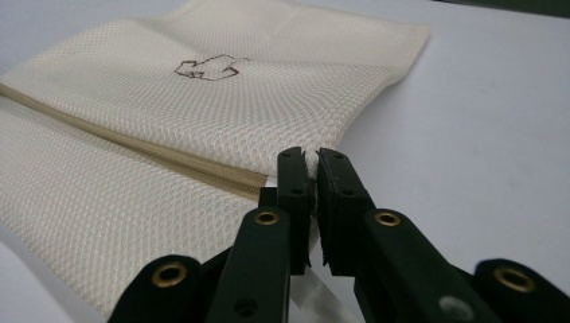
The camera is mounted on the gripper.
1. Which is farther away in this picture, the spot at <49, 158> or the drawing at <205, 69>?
The drawing at <205, 69> is the more distant one.
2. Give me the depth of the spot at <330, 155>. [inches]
Somewhere near 3.9 inches.
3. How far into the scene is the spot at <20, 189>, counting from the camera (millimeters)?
I'd say 178 millimeters.
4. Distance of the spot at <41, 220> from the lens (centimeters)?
Its depth is about 15.4 centimeters.
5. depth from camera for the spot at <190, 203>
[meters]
0.137 meters from the camera.
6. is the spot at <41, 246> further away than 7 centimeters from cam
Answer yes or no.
Yes.
